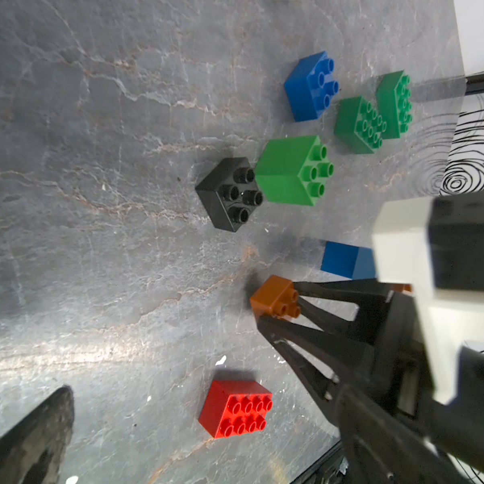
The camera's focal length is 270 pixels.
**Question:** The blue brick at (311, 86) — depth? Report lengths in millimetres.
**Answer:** about 194 millimetres

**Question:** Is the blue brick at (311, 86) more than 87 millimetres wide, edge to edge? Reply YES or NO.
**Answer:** NO

